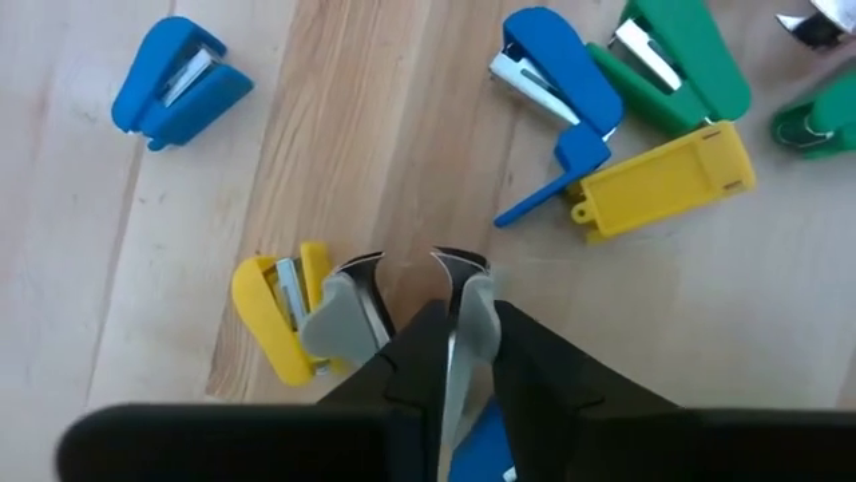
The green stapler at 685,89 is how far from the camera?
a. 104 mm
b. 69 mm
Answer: a
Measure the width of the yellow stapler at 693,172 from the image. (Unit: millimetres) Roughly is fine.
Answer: 16 mm
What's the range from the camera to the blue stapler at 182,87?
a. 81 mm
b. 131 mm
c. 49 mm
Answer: b
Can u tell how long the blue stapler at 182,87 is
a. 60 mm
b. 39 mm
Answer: b
